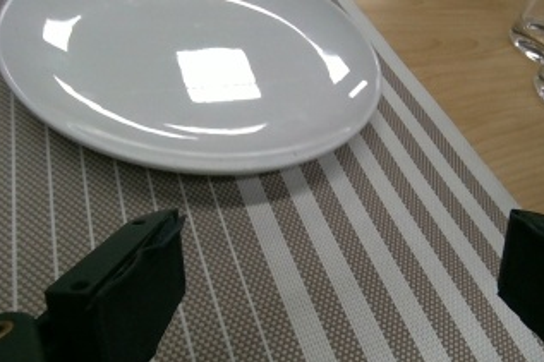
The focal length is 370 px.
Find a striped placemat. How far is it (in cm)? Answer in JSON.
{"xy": [342, 314], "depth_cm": 15.1}
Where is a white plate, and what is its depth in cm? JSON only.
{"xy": [196, 86], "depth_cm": 20.4}
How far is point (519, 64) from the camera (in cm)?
31.7
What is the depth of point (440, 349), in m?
0.152
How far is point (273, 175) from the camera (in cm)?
18.4
